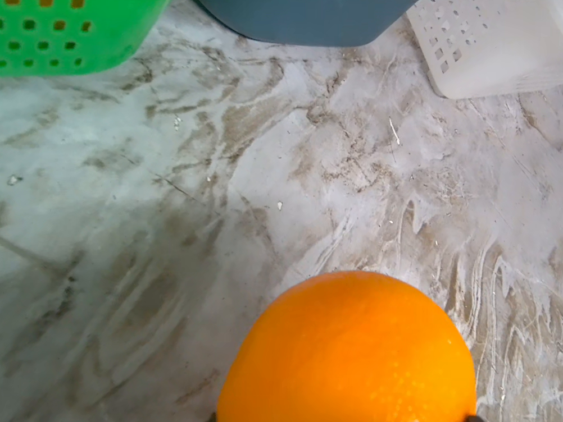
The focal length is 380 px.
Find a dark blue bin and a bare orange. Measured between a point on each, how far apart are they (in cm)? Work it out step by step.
Dark blue bin: pixel (322, 2), depth ≈ 18.1 cm
Bare orange: pixel (345, 409), depth ≈ 7.4 cm
Difference in the image plane ≈ 13.4 cm
Depth difference = 18.1 - 7.4 = 10.7 cm
Distance = √(difference in the image plane² + depth difference²) = √(13.4² + 10.7²) = 17.1 cm
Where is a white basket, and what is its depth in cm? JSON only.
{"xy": [532, 21], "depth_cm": 20.9}
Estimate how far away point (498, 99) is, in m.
0.358
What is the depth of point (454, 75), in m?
0.273
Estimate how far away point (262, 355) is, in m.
0.082
